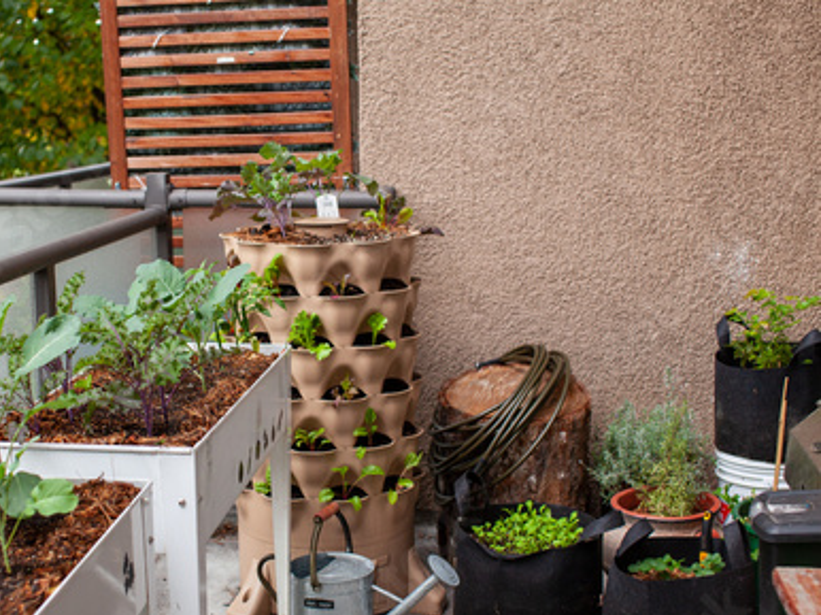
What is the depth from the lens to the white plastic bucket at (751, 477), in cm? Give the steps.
Edge pixels: (715, 471), (788, 487)
Physical span across the line of sight ≈ 27.9 cm
Span in pixels = √((788 − 715)² + (487 − 471)²) = 75 px
Focal length ≈ 1180 px
Distance from the camera = focal length × physical span ÷ span in pixels = 1180 × 27.9 ÷ 75 = 439.0 cm
